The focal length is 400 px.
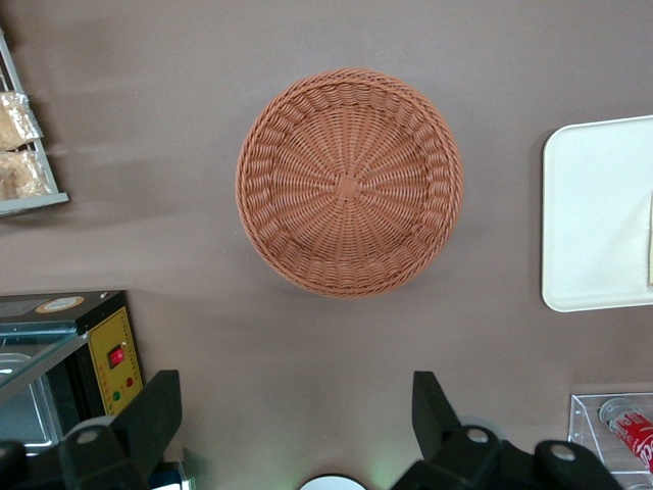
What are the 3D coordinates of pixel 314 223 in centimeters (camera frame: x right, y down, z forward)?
(-2.1, -3.9, 56.8)

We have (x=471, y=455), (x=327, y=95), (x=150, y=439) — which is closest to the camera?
(x=471, y=455)

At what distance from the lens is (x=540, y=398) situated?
630 mm

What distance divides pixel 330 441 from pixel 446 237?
40.7cm

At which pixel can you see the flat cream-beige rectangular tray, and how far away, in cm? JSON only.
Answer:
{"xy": [597, 221], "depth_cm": 55.3}

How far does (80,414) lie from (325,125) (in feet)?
1.685

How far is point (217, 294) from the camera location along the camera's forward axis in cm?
61.9

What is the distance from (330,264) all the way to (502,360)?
31.4 cm

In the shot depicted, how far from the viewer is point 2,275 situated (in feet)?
2.081

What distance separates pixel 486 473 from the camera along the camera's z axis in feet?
0.298

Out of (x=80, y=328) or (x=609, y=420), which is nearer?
(x=80, y=328)

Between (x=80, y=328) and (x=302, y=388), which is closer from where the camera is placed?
(x=80, y=328)

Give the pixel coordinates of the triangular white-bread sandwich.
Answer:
(649, 239)

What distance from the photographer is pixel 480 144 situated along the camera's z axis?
0.539m

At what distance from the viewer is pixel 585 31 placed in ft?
1.633

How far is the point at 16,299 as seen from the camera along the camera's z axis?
0.618 metres

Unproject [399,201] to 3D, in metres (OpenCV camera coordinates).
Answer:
(0.098, -0.068, 0.553)

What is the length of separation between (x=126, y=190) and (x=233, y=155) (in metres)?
0.173

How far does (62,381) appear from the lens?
0.520 m
